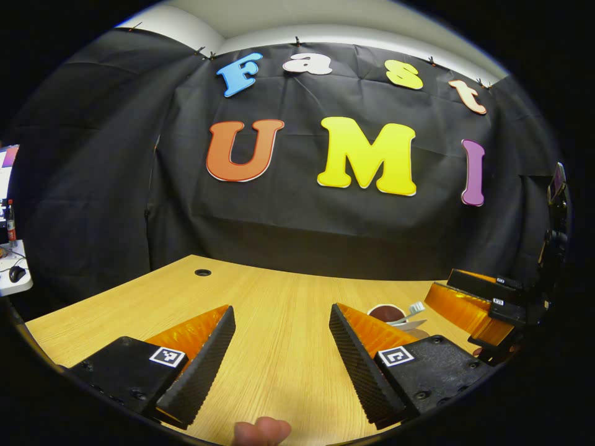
- the spot at pixel (213, 128) vs the spot at pixel (131, 293) depth delta (cm): 35
- the spot at pixel (253, 281) z distance from camera (cm): 50
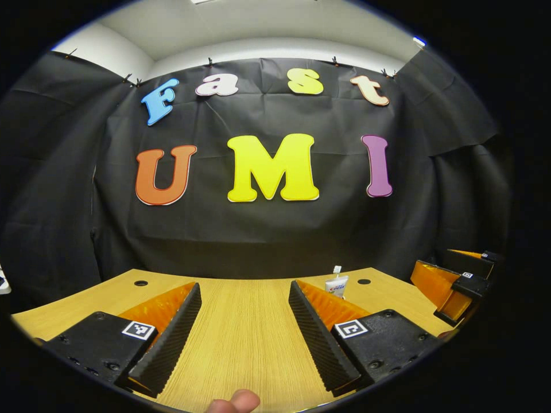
- the spot at pixel (115, 235) z distance from camera (cm): 57
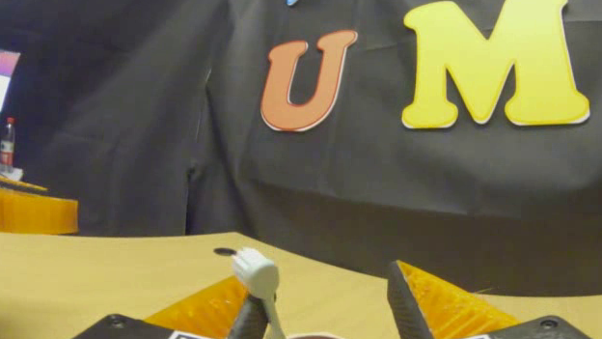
- the spot at pixel (113, 30) z distance from camera (cm): 86
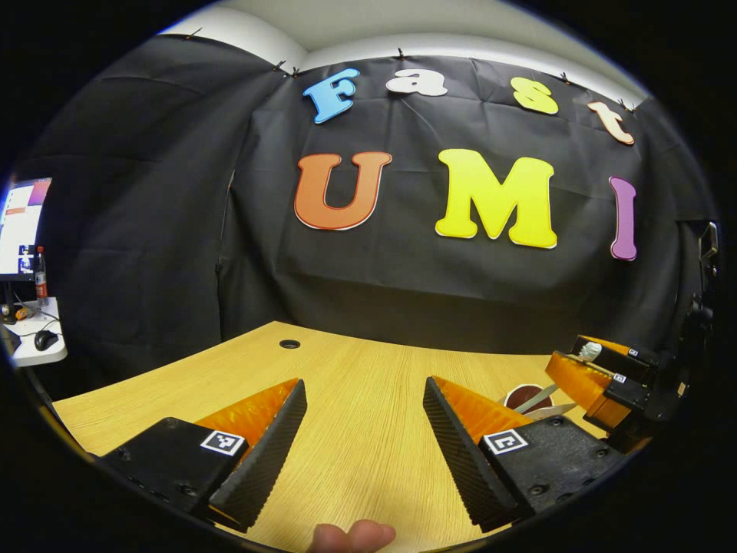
- the spot at pixel (365, 440) z distance from camera (cm): 23
